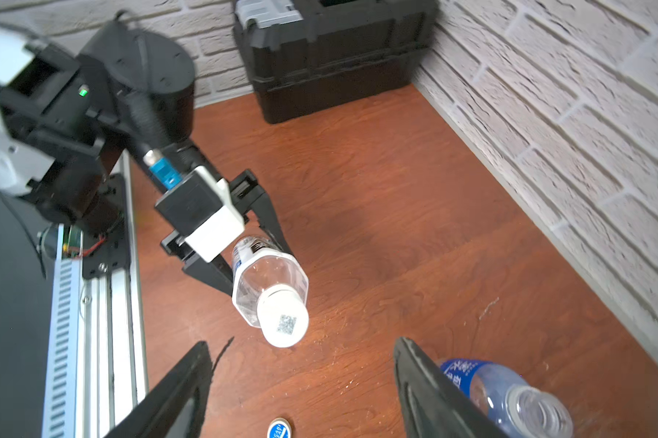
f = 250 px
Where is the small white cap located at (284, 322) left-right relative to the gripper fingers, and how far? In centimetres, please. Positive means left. 1.3
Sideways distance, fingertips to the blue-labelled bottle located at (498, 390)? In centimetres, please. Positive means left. -15.9
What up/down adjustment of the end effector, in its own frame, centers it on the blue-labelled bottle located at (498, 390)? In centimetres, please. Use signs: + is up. -12.3
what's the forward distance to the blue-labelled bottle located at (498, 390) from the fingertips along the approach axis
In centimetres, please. 6.0
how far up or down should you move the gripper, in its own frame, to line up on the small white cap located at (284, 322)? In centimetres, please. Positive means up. -3.2
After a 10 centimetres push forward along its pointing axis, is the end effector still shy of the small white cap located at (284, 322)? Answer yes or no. no
